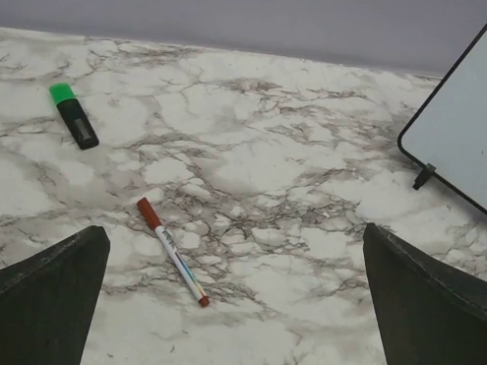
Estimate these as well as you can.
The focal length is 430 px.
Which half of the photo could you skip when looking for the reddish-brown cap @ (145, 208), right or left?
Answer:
Right.
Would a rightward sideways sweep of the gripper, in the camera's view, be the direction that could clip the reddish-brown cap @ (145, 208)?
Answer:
No.
